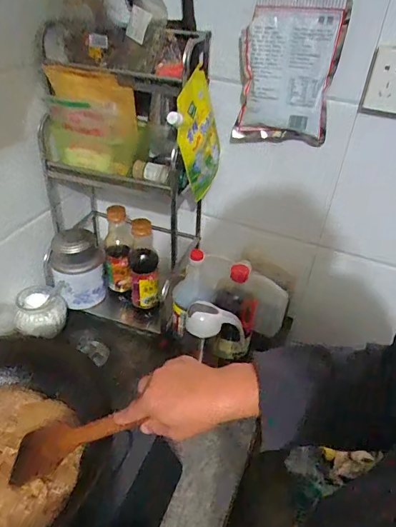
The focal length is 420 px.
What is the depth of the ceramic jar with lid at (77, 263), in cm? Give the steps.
Opposite edges: (77, 227), (77, 310)
True size: about 19.0 cm
Size in the image = 310 - 227 = 83 px
Distance = focal length * true size / size in the image = 420 * 19.0 / 83 = 96.1 cm
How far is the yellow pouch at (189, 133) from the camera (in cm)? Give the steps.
Opposite edges: (199, 65), (196, 201)
True size: about 25.9 cm
Size in the image = sqrt((199 - 196)^2 + (201 - 65)^2) = 136 px
Distance = focal length * true size / size in the image = 420 * 25.9 / 136 = 80.0 cm
